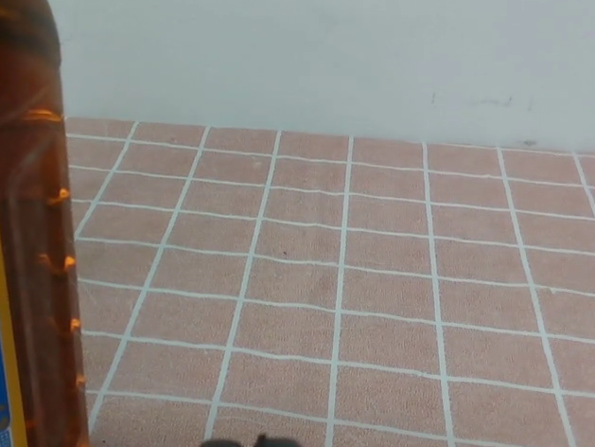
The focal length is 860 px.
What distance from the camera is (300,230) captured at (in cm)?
49.7

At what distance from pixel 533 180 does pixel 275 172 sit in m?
0.166

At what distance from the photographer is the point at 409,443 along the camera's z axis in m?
0.356

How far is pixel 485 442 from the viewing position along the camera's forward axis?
36.1 centimetres

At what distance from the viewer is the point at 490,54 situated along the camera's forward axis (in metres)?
0.579

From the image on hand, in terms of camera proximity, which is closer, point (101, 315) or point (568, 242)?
point (101, 315)

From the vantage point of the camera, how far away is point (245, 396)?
0.374 m

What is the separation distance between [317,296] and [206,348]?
7.1 centimetres

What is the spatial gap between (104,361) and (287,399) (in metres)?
0.086

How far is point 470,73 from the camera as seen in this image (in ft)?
1.923

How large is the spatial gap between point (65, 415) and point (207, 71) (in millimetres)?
361

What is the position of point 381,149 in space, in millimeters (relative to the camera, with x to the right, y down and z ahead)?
(57, -50, 595)

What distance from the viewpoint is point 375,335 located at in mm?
418

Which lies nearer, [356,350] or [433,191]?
[356,350]

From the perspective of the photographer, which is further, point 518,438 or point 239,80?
point 239,80

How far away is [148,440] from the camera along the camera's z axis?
0.347 meters

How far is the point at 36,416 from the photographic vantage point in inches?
9.88

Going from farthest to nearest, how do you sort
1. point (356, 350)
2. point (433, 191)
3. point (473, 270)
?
point (433, 191)
point (473, 270)
point (356, 350)

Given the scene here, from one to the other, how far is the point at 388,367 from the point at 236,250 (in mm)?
119

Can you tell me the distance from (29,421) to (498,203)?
36.2cm

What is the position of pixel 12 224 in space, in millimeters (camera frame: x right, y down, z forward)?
(-73, 0, 217)

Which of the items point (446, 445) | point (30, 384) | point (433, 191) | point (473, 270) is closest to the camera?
point (30, 384)

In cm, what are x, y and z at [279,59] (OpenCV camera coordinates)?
(-1.2, -10.9, 58.4)
